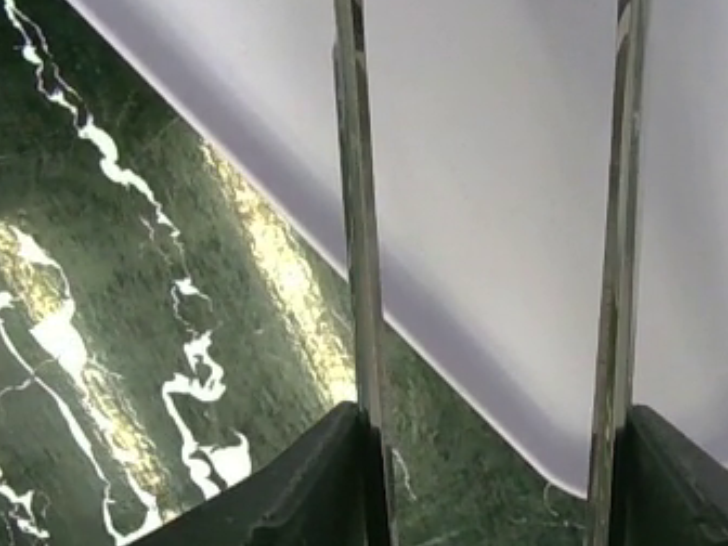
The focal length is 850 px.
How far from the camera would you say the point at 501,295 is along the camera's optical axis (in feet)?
0.756

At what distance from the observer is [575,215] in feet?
0.715

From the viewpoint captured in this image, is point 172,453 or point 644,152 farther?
point 172,453

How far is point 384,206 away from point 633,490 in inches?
4.72

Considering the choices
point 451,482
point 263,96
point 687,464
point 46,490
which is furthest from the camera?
point 46,490

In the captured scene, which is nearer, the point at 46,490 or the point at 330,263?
the point at 330,263

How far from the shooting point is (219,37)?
22.0 cm

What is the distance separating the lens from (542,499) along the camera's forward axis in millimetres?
257

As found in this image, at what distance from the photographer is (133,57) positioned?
8.54 inches

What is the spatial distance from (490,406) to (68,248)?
0.128 m

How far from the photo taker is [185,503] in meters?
0.284

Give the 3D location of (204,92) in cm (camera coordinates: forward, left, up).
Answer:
(22.3, 3.9, 4.5)

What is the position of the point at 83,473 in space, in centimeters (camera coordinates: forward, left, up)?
(28.7, 8.9, -6.5)

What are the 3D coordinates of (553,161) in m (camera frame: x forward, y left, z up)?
(0.214, -0.049, 0.029)

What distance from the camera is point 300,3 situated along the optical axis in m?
0.213

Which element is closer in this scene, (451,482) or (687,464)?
(687,464)

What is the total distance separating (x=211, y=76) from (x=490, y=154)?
0.238 ft

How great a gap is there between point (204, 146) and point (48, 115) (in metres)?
0.042

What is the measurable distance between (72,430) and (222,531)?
0.204m

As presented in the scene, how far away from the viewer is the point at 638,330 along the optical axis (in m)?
0.226

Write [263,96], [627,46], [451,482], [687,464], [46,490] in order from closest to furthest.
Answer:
[687,464] < [627,46] < [263,96] < [451,482] < [46,490]

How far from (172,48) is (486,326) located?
0.352ft

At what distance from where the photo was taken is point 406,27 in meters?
0.210
